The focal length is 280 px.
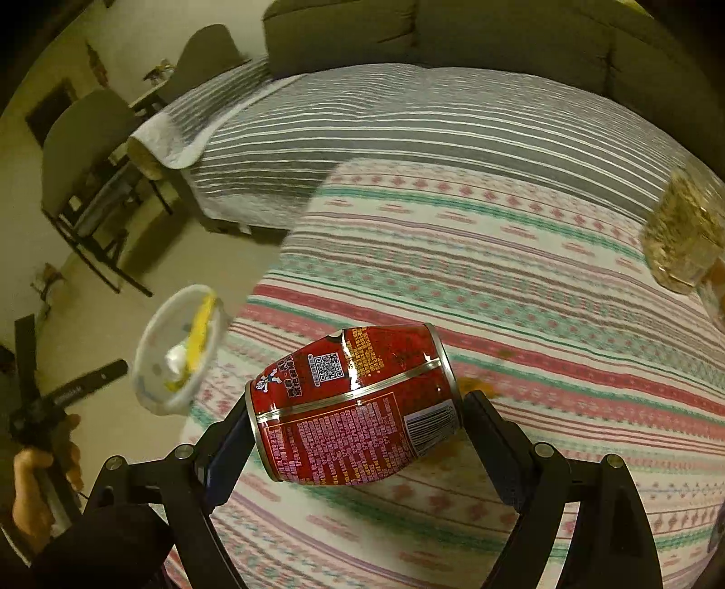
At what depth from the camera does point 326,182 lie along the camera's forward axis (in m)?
0.35

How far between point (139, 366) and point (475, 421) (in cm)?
42.8

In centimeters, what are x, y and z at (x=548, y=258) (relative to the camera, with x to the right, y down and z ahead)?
(18.3, -5.9, 23.1)

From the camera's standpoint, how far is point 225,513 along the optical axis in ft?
0.57

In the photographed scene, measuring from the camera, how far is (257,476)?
0.19 metres

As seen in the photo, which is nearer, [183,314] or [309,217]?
[309,217]

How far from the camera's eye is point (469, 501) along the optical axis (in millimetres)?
155

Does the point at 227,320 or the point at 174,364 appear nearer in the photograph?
the point at 227,320

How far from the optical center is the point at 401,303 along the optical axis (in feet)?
0.79

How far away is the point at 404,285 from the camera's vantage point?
0.817 feet

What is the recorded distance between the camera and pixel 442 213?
281 mm

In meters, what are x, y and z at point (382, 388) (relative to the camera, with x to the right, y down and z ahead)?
(0.006, 0.025, 0.095)

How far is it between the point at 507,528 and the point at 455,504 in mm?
47

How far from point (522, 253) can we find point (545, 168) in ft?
0.50

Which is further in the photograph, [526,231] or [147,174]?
[147,174]

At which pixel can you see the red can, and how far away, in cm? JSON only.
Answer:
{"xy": [354, 403], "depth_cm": 9.3}

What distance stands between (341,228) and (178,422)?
2.168 ft

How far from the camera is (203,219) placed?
0.85 metres
